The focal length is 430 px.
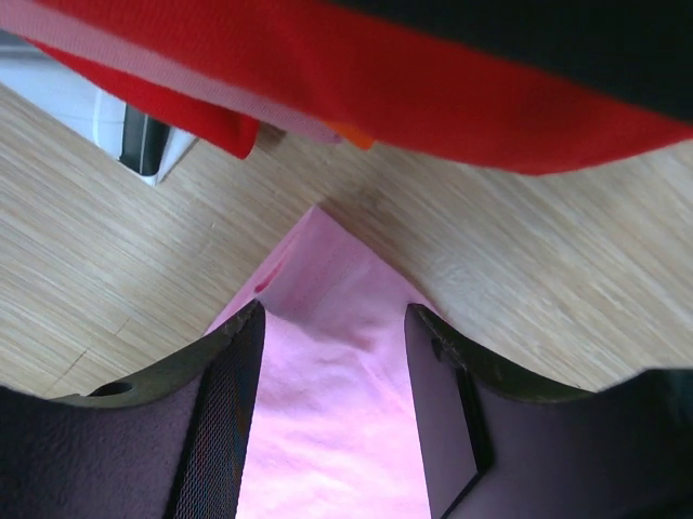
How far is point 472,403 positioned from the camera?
0.252ft

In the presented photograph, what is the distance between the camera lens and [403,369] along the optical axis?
0.173 meters

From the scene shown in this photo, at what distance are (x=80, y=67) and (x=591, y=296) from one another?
0.611 feet

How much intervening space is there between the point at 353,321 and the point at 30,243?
126mm

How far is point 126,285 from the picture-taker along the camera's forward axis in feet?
0.538

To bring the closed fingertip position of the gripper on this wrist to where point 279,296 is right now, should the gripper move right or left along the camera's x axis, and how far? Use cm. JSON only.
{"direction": "left", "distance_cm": 2.3}

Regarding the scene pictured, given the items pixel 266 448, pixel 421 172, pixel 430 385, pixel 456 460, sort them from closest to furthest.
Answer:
pixel 456 460, pixel 430 385, pixel 421 172, pixel 266 448

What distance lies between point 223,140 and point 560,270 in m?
0.130

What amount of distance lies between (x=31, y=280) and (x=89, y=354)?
0.036m

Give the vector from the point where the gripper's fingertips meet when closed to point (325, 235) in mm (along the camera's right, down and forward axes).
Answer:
(-5, -28, 7)

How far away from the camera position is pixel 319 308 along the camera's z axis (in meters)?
0.165

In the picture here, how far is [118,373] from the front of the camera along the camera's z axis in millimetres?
176

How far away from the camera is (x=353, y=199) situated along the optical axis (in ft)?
0.504

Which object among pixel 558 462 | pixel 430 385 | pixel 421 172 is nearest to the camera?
pixel 558 462

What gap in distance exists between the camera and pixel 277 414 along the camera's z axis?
18.0 cm

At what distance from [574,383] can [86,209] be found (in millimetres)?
205

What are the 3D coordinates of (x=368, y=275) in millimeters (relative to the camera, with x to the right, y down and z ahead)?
(8, 5, 161)

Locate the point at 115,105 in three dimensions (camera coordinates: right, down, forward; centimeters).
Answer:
(-7.1, -4.8, 12.9)

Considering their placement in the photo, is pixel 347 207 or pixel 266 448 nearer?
pixel 347 207

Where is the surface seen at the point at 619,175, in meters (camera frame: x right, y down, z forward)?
(0.097, -0.031, 0.150)

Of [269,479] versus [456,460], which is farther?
[269,479]

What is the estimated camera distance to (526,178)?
5.94 inches

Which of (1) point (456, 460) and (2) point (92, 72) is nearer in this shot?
(1) point (456, 460)

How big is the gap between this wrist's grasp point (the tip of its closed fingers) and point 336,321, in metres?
0.019

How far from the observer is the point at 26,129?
14.6cm

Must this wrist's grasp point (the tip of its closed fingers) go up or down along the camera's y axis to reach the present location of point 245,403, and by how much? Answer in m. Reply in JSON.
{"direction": "down", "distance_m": 0.021}

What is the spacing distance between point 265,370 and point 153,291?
2.13 inches
